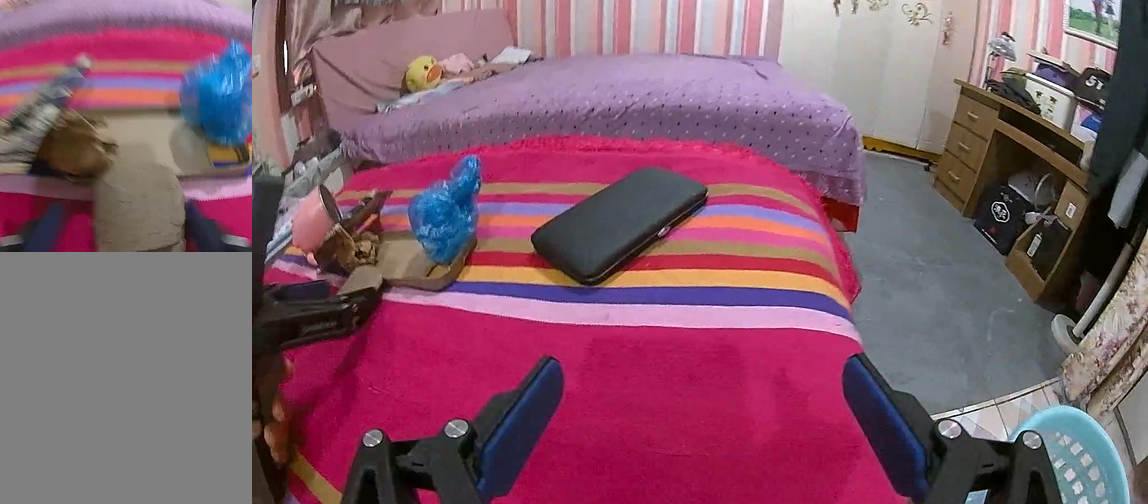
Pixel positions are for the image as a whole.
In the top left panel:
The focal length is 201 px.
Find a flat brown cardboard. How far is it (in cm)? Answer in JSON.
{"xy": [140, 219], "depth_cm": 9.9}
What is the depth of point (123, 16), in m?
0.688
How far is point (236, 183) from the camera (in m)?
0.133
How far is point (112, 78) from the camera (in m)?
0.215
